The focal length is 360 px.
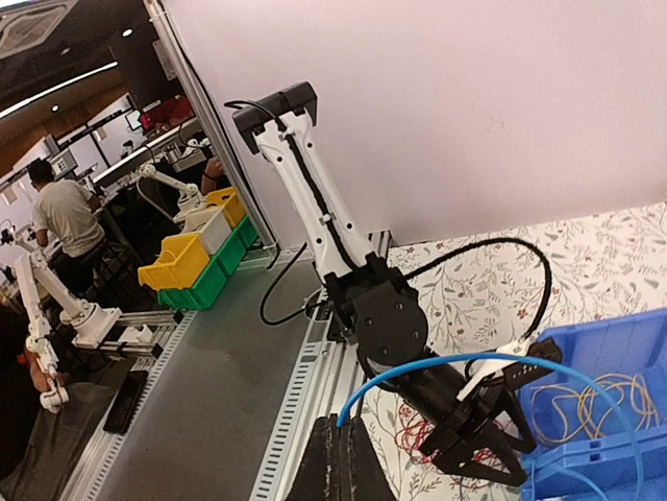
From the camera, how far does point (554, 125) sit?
0.58 metres

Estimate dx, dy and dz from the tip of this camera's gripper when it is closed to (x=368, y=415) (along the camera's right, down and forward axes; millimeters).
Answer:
(47, 185, 373)

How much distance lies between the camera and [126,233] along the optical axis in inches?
133.39

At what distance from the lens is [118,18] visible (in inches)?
130.67

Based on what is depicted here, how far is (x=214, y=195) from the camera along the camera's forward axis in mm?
1020

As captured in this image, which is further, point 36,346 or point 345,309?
point 36,346

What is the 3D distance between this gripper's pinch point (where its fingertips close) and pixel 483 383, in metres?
0.24

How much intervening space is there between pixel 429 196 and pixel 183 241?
1.935 feet

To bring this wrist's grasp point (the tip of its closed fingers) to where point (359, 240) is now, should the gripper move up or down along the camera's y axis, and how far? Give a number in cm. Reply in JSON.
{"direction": "up", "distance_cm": 6.0}

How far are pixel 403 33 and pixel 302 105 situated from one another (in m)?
0.36

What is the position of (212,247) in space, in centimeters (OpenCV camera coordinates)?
(-30.5, -0.1, 85.0)

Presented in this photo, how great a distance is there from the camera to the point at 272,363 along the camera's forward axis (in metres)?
0.61

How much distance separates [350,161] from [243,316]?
1.344 ft

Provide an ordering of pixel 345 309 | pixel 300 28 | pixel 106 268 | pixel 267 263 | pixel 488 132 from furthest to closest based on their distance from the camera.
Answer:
1. pixel 106 268
2. pixel 267 263
3. pixel 488 132
4. pixel 300 28
5. pixel 345 309

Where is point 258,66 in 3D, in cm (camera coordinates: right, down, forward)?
(-15.4, -36.9, 64.8)

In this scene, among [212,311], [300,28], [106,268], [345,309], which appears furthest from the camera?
[106,268]

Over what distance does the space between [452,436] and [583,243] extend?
0.50 meters

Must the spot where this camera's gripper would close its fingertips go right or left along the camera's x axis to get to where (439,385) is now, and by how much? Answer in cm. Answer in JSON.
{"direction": "right", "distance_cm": 9.4}

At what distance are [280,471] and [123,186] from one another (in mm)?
3818

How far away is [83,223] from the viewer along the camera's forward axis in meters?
2.27

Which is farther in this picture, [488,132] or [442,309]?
[488,132]

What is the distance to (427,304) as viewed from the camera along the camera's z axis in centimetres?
60.0

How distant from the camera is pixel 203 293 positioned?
2.649ft

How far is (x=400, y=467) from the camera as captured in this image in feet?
1.27

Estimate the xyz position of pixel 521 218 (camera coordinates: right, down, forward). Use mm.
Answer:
(422, -67, 725)

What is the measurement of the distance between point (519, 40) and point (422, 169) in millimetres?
334
